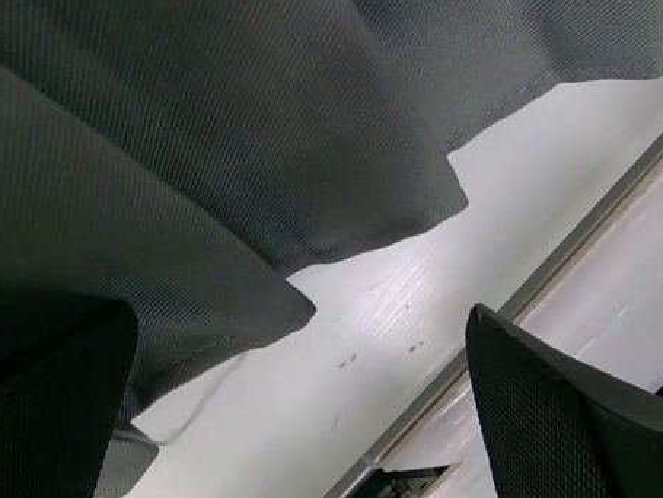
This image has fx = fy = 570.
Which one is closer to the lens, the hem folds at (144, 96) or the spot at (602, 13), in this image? hem folds at (144, 96)
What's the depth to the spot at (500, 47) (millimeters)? 144
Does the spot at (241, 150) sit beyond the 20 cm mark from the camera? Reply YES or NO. NO
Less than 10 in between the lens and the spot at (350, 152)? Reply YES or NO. YES
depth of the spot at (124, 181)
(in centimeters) 10.7
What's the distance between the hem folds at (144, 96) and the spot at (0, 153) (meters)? 0.027
